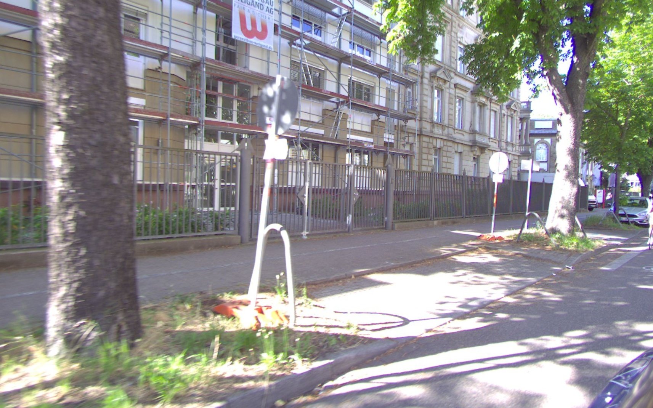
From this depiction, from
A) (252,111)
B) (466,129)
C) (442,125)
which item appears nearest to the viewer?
(252,111)

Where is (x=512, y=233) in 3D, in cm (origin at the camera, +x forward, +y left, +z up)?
(1147, -555, -84)

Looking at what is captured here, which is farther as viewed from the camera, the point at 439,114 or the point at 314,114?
the point at 439,114

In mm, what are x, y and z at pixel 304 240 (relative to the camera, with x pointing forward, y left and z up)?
(9170, 542, -849)

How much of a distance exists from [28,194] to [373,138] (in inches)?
602

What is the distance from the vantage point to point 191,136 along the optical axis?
1531cm

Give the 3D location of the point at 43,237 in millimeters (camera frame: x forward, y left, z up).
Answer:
(7758, 5879, -679)

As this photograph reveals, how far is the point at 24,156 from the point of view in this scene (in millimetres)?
10237

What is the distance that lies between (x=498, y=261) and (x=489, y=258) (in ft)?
0.99

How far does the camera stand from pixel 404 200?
12.9m

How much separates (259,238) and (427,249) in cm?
394

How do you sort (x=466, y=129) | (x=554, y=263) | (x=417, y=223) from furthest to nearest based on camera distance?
(x=466, y=129) → (x=417, y=223) → (x=554, y=263)

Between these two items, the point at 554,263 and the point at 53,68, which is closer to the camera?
the point at 53,68

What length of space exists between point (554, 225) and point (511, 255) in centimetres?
328

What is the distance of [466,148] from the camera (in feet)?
92.3

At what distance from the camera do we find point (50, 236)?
7.95 metres

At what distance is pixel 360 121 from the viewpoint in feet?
66.0

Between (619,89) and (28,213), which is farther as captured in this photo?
(619,89)

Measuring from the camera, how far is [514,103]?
108 ft

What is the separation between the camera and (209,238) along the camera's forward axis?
25.6ft

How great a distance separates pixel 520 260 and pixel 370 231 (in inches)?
164

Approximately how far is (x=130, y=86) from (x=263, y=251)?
5.02 meters

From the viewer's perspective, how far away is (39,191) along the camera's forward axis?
10504mm
